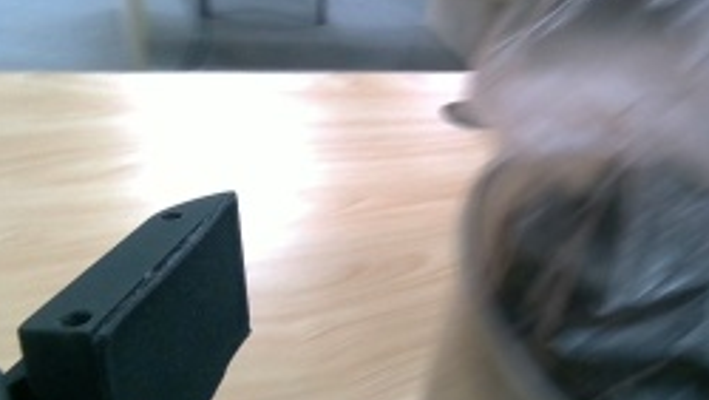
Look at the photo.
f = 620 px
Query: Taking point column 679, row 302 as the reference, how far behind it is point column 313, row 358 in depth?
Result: approx. 6.9 in
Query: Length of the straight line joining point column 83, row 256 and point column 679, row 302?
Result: approx. 12.0 in
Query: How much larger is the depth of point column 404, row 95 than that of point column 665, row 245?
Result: approx. 16.4 in
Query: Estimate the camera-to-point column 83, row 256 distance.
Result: approx. 13.9 in
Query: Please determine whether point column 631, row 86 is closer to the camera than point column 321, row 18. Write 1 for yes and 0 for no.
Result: 1
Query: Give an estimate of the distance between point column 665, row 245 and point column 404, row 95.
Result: approx. 17.0 in
